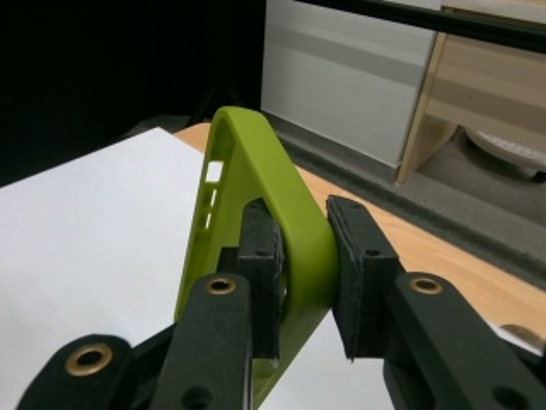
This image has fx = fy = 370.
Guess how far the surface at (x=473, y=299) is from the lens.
~0.38 m.

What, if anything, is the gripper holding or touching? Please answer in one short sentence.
The gripper is holding a green phone case.

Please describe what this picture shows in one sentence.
The picture shows a black robotic gripper grasping a green phone case above a white surface on a wooden table, with pale furniture in the background.

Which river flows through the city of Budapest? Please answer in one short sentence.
The Danube flows through Budapest.

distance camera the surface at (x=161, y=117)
~1.48 m.

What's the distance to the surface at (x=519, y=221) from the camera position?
~1.43 m.

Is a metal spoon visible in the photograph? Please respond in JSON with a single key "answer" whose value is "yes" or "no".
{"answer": "no"}

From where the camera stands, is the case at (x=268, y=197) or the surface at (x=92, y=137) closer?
The case at (x=268, y=197).

